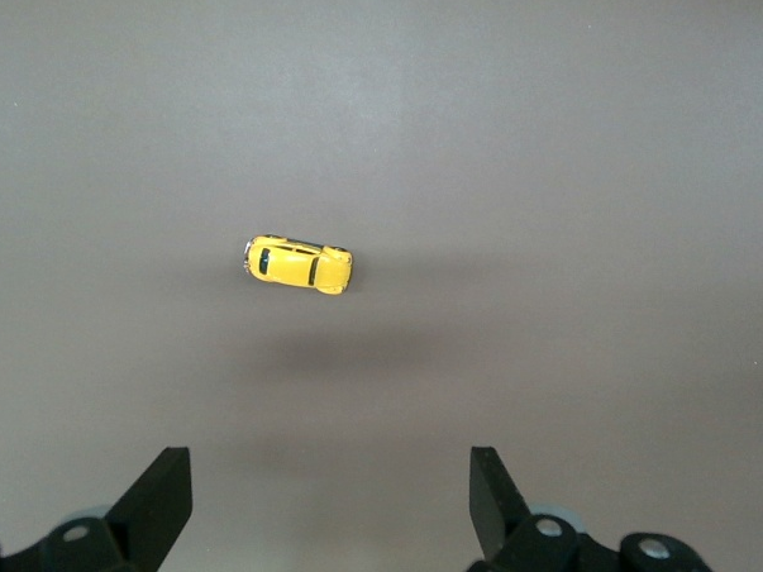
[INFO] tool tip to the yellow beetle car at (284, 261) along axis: 12.9 inches.
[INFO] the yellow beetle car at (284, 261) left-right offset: Left by 2.7 inches.
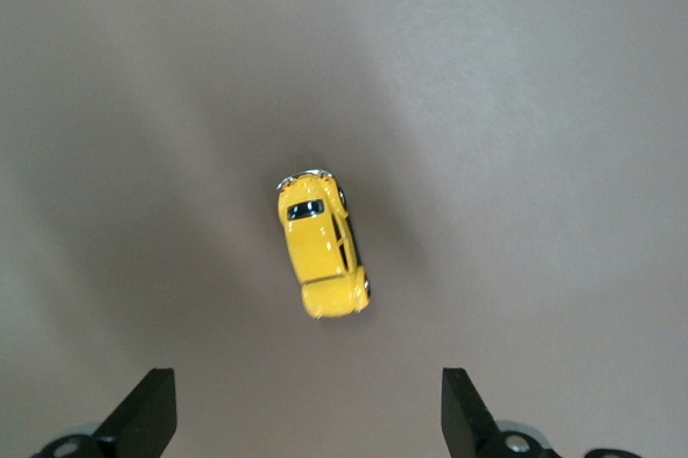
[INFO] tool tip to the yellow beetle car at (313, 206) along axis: 5.6 inches.
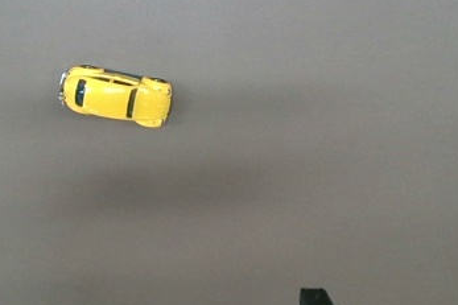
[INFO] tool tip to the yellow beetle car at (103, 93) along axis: 12.8 inches.
